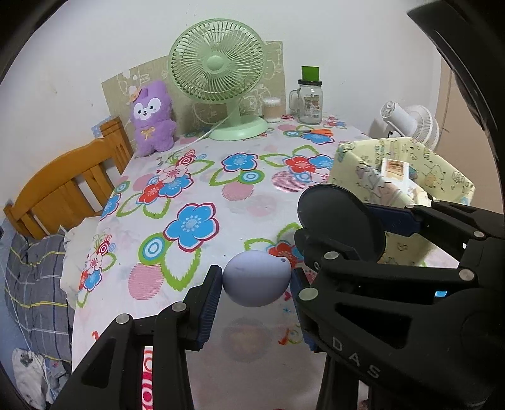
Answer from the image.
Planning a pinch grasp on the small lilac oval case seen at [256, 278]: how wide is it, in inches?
about 1.6 in
